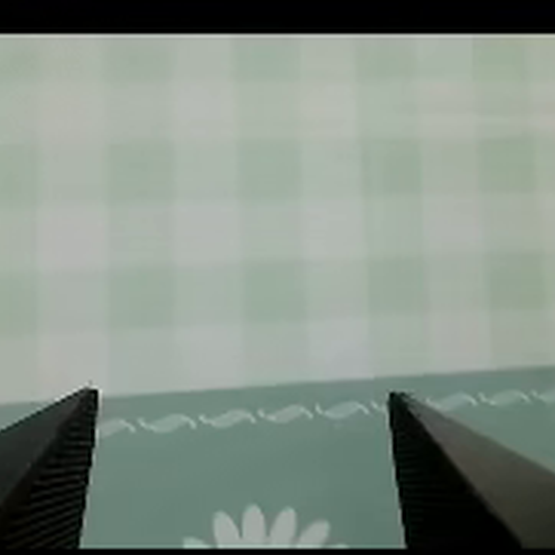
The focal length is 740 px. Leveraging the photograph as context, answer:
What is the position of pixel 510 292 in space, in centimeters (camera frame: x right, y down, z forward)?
(14.6, 1.0, 46.8)

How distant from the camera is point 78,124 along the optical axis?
43.0cm

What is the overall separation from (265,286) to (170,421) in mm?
96

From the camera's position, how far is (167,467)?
41.4 cm

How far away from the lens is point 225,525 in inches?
16.35

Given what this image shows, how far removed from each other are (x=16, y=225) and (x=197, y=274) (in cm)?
10.7

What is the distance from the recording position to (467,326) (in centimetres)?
46.0

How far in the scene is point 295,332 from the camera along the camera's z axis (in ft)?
1.440

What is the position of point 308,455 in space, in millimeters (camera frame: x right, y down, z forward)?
(18, 105, 431)

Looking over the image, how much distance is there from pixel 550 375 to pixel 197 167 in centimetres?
25.5

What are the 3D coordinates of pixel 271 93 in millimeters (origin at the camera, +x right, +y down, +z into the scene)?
(-4, -112, 455)

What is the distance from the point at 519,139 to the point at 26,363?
0.334m

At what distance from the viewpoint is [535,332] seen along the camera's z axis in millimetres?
469

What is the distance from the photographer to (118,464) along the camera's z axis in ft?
1.340

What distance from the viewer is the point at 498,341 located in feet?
1.519

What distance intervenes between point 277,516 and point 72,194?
0.221 m

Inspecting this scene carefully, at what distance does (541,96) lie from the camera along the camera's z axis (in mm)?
488

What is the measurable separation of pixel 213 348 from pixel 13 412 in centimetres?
11.7
